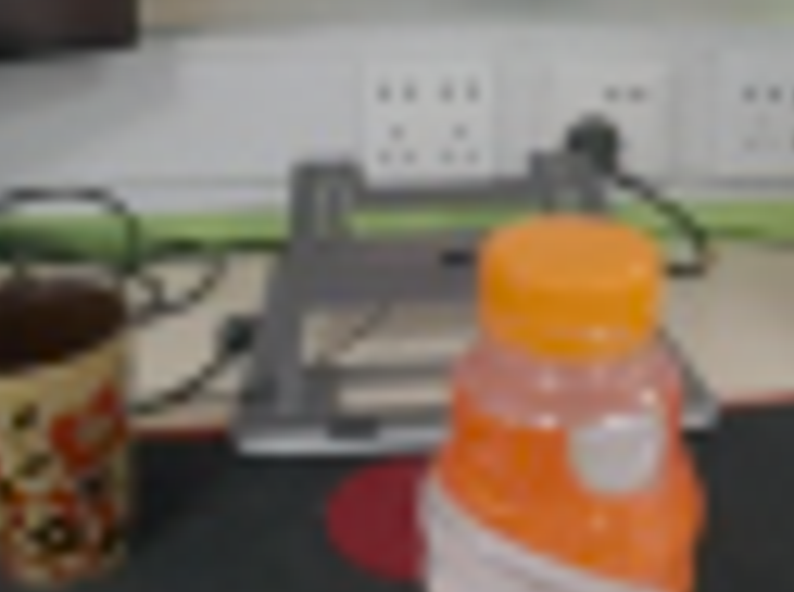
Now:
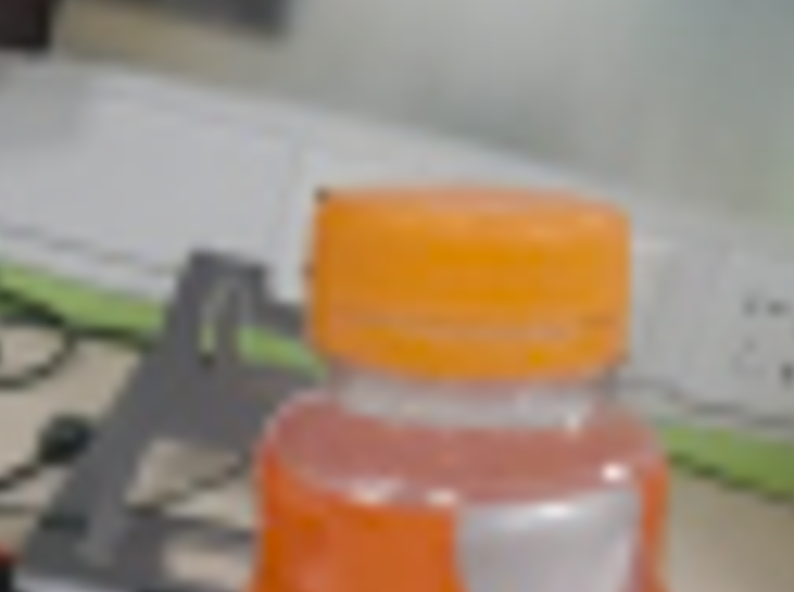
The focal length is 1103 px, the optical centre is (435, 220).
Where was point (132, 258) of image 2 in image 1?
[247, 179]
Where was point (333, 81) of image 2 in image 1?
out of view
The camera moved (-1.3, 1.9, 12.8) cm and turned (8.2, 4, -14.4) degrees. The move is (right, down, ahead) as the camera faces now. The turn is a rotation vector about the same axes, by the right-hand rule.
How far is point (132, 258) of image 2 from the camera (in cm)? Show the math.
Same point in image 1: (247, 179)
Lens distortion: too large to triangulate
Depth by eye ~ 57.2 cm
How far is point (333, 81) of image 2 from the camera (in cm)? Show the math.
Same point in image 1: out of view, so can't triangulate
Depth by eye ~ 57.3 cm
